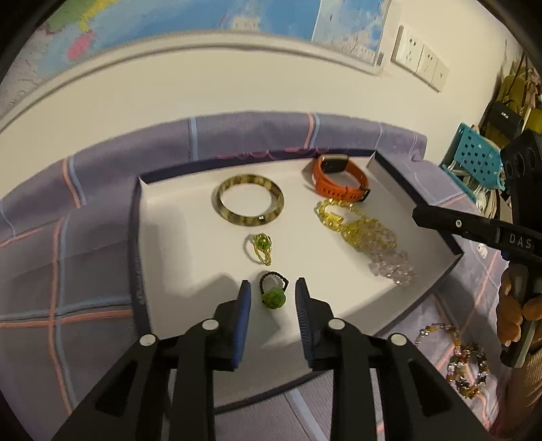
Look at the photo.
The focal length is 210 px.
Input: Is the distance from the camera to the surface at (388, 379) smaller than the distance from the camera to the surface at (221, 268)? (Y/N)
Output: Y
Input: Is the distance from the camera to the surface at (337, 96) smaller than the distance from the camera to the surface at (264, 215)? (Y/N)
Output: N
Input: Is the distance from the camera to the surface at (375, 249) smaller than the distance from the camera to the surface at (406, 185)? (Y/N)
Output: Y
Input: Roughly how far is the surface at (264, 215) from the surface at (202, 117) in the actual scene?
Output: roughly 155 mm
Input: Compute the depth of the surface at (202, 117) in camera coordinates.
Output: Depth: 214 mm.
